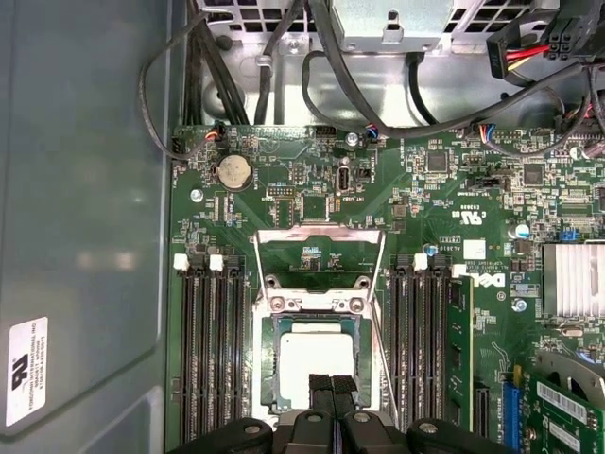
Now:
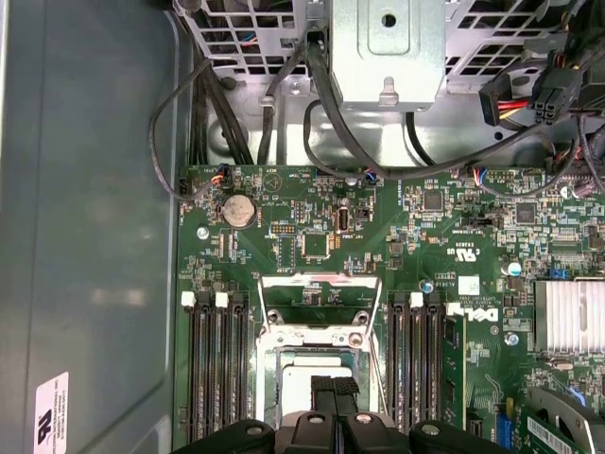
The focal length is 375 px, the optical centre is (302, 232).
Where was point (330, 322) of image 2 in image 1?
[330, 286]
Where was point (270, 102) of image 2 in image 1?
[268, 62]
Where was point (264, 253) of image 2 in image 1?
[260, 216]
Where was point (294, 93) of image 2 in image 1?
[292, 52]
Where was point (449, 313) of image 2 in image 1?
[455, 276]
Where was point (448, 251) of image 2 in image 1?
[453, 213]
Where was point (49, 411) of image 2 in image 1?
[25, 356]
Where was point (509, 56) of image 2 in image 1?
[518, 7]
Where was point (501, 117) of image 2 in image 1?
[509, 69]
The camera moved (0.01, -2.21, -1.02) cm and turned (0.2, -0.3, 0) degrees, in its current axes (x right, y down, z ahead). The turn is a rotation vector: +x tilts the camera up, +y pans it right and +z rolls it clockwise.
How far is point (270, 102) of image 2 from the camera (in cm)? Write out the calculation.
Match in image 1: (268, 62)
Lens distortion: small
Corrected for the turn = (268, 62) rotated by (-0.2, 0.3, 0) degrees = (270, 64)
Parallax in y = 64 - 102 = -38 px
Pixels from centre = 64 - 232 = -168 px
Depth = (focal length · move down - pixels from centre · move ahead) / parallax = (375 · (-2.21) - (-168) · (-1.02)) / (-38) = (-828.75 - 171.36) / (-38) = -1000.11 / (-38) = 26.3 cm
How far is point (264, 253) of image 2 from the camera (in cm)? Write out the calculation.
Match in image 1: (260, 216)
Lens distortion: small
Corrected for the turn = (260, 216) rotated by (-0.2, 0.3, 0) degrees = (262, 217)
Parallax in y = 217 - 253 = -36 px
Pixels from centre = 217 - 232 = -15 px
Depth = (focal length · move down - pixels from centre · move ahead) / parallax = (375 · (-2.21) - (-15) · (-1.02)) / (-36) = (-828.75 - 15.3) / (-36) = -844.05 / (-36) = 23.4 cm
